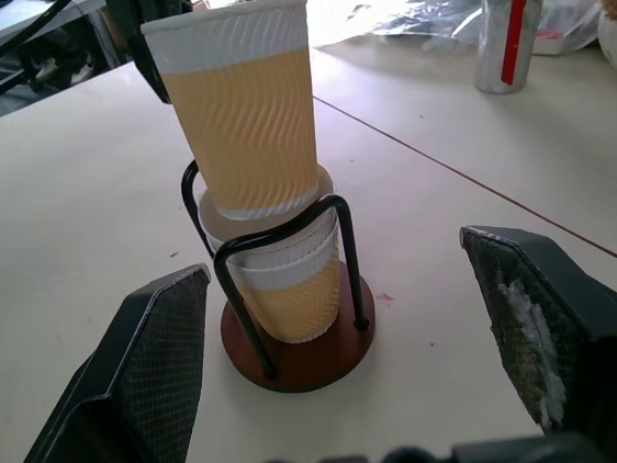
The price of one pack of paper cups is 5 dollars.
Quick sanity check: pixel (253, 219) more than 0.3m out from the camera? Return a boolean.
False

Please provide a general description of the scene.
Tan and white paper cups are stacked in a holder with black rails and a round reddish-brown base, which stands on a white table. Dark gripper fingers extend into view from the lower left and right. A silver and red can and some clear plastic are visible in the background.

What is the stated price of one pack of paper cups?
5 dollars.

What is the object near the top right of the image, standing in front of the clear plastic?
A silver can with a red stripe.

how far between pixel (171, 86) and the silver can near (505, 34)
Reply in plain English.
~0.368m

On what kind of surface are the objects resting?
The objects are resting on a white tabletop.

Farther one, pixel (171, 86) or pixel (508, 105)? Reply in plain English.
Pixel (508, 105) sits farther back.

How far from the camera would you say the silver can near (505, 34) is? Reply in plain English.
That's 0.411m.

